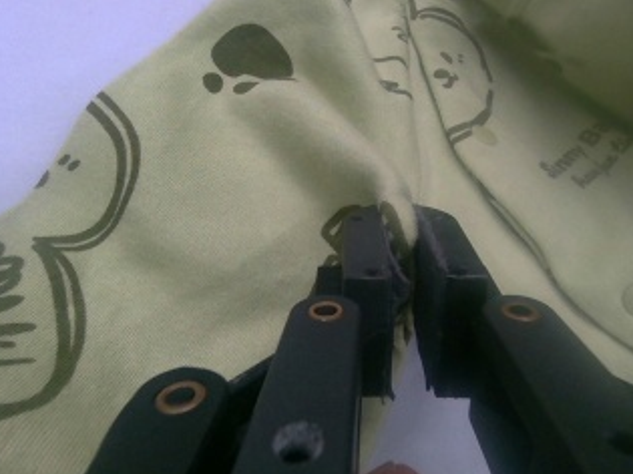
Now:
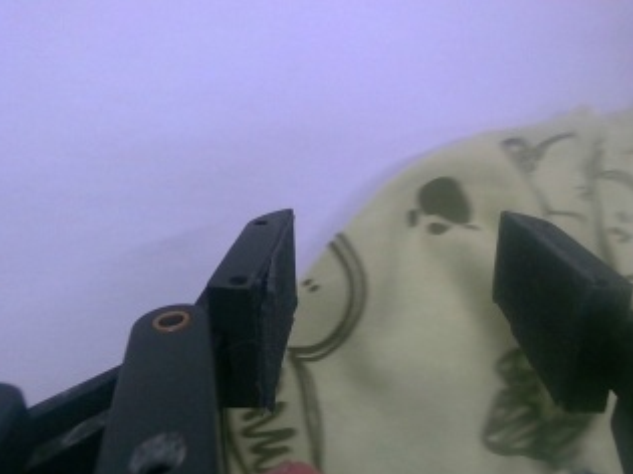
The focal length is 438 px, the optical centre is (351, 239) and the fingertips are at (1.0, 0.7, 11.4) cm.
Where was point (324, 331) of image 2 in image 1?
[92, 215]
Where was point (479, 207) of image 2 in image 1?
[293, 57]
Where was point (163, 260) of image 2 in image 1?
out of view
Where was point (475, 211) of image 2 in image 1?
[290, 60]
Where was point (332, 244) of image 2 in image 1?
[94, 107]
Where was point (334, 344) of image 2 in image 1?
[107, 228]
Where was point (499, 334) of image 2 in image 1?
[324, 196]
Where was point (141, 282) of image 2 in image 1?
out of view
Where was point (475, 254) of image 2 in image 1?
[288, 109]
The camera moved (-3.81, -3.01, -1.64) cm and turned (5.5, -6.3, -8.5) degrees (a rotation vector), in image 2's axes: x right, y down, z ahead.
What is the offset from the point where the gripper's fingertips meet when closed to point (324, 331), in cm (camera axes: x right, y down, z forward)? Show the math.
Match in image 1: (92, 215)
Lens distortion: small
Without the rotation = (92, 215) rotated by (-5.5, 6.3, 8.5) degrees = (157, 225)
Parallax in x = 157 - 324 = -167 px
Pixels from centre = 157 - 351 = -194 px
Depth = (focal length · move right - pixels from centre · move ahead) / parallax = (438 · (-3.81) - (-194) · (-1.64)) / (-167) = (-1668.78 - 318.16) / (-167) = -1986.94 / (-167) = 11.9 cm
Right of the camera = (x - centre x) · depth / focal length = (324 - 351) · 11.9 / 438 = -0.7 cm
Down from the camera = (y - centre y) · depth / focal length = (331 - 239) · 11.9 / 438 = 2.5 cm
Offset = (right, down, depth) - fingertips = (-0.7, 2.5, 11.9) - (1.0, 0.7, 11.4) = (-1.7, 1.8, 0.5) cm
Between the fingers? no
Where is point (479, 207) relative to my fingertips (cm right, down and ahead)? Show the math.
Match in image 1: (293, 57)
Lens distortion: small
Without the rotation = (293, 57) rotated by (-5.5, 6.3, 8.5) degrees = (366, 102)
Parallax in x = 366 - 479 = -113 px
Pixels from centre = 366 - 351 = 15 px
Depth = (focal length · move right - pixels from centre · move ahead) / parallax = (438 · (-3.81) - 15 · (-1.64)) / (-113) = (-1668.78 - (-24.6)) / (-113) = -1644.18 / (-113) = 14.6 cm
Right of the camera = (x - centre x) · depth / focal length = (479 - 351) · 14.6 / 438 = 4.3 cm
Down from the camera = (y - centre y) · depth / focal length = (207 - 239) · 14.6 / 438 = -1.1 cm
Offset = (right, down, depth) - fingertips = (4.3, -1.1, 14.6) - (1.0, 0.7, 11.4) = (3.3, -1.8, 3.2) cm
Between the fingers? no
